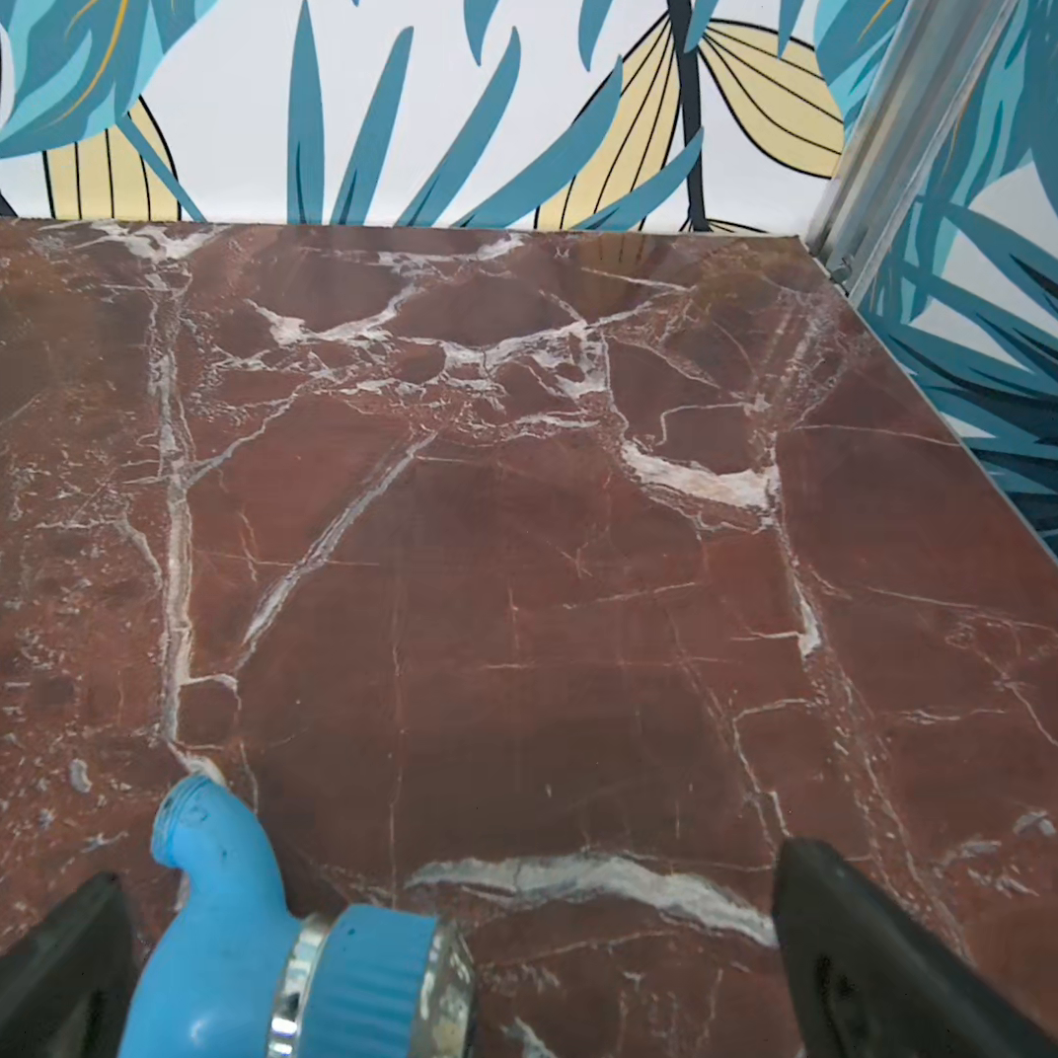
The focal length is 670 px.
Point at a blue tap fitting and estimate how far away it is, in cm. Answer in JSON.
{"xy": [324, 1009], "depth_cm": 12.7}
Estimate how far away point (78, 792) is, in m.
0.182
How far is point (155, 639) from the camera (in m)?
0.213
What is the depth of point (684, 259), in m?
0.387
